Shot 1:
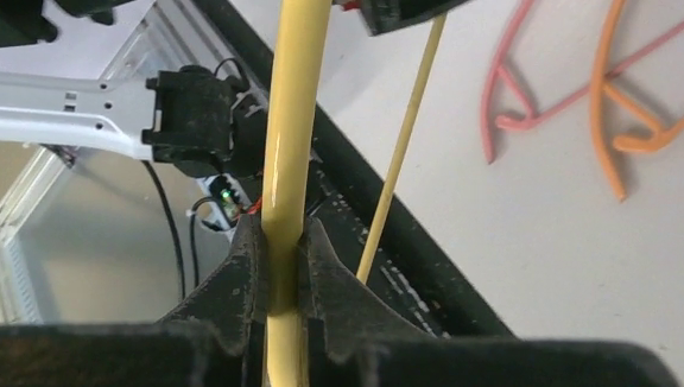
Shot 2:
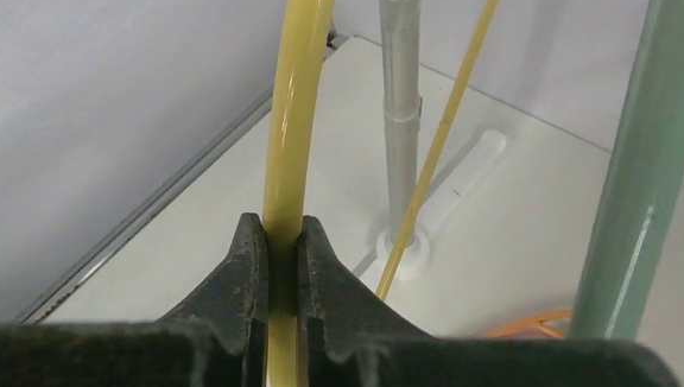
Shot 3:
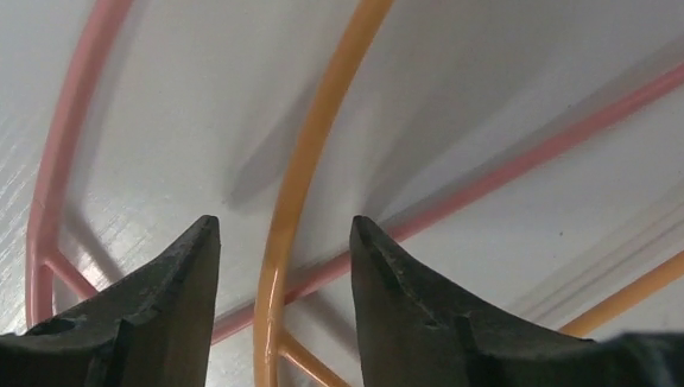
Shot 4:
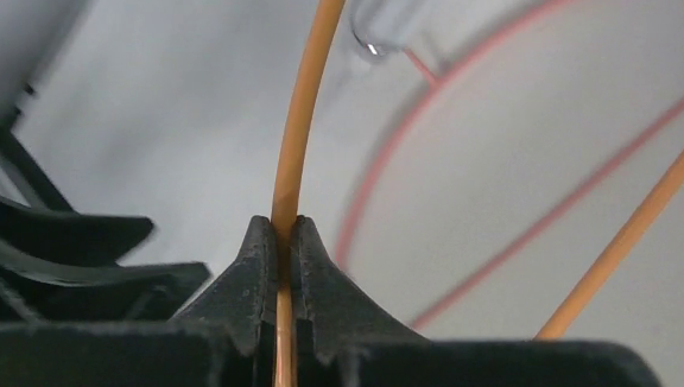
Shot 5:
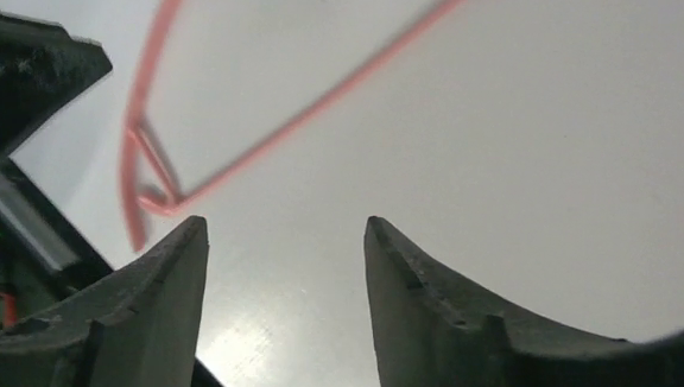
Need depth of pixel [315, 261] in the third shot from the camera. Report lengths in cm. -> Around 16.0 centimeters.
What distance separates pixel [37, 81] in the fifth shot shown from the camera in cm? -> Around 16.8 centimeters.
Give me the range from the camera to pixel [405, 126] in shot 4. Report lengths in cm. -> Around 37.5 centimeters.
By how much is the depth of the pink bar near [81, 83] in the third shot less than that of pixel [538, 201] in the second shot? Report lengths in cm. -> 44.5 centimeters.
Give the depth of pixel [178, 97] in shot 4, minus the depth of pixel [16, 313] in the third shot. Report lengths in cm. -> 26.6 centimeters.
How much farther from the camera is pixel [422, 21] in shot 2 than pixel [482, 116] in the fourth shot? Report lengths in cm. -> 29.1 centimeters.
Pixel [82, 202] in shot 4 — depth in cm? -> Around 48.0 centimeters.
